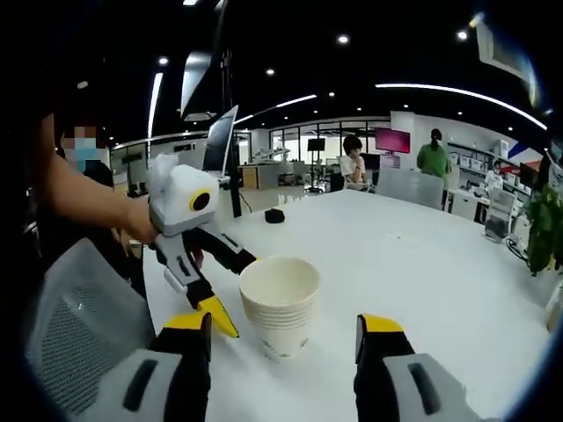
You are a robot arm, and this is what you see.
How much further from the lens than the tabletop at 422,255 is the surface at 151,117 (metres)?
With the tabletop at 422,255 set to zero depth, the surface at 151,117 sits at 2.79 m.
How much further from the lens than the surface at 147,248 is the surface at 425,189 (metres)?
With the surface at 147,248 set to zero depth, the surface at 425,189 sits at 0.37 m.
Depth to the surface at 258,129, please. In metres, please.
The distance between the lens and the surface at 258,129 is 5.40 m.
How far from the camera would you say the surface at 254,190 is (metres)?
The range from the camera to the surface at 254,190 is 5.17 m.
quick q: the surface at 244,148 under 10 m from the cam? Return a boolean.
True
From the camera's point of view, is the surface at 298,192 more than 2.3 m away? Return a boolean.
True
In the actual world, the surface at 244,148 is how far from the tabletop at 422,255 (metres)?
The straight-line distance between the surface at 244,148 and the tabletop at 422,255 is 5.83 m.
